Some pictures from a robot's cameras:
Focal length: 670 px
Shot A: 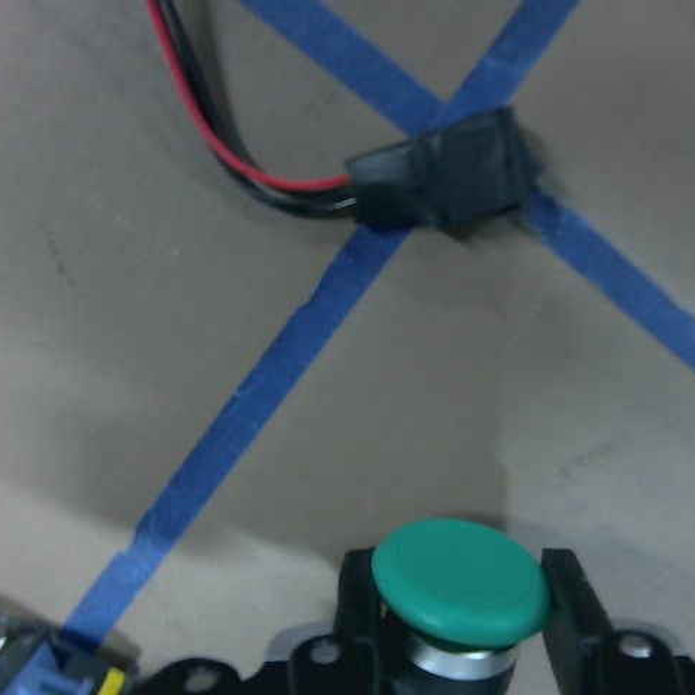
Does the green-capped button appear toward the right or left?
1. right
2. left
1
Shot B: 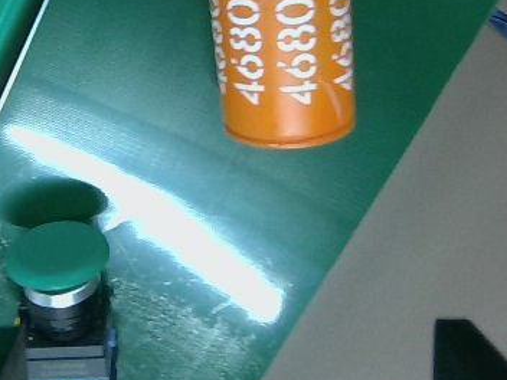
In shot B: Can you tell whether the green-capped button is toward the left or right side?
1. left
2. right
1
